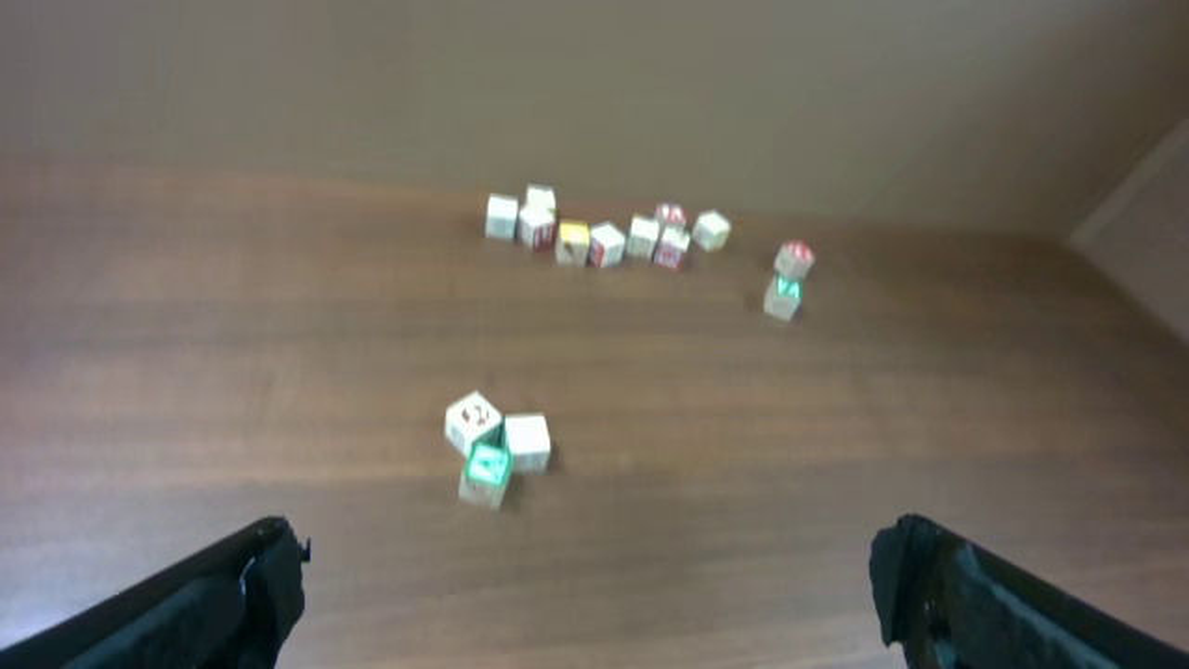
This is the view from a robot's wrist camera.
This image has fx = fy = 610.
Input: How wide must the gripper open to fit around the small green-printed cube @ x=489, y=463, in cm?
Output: approximately 3.0 cm
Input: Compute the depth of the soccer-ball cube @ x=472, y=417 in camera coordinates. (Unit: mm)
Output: approximately 439 mm
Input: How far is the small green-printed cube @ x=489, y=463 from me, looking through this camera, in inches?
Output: approximately 16.3 in
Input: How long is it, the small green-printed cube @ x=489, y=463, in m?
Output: approximately 0.043 m
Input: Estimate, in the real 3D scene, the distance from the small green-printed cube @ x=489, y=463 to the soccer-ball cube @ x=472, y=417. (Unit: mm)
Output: approximately 41 mm
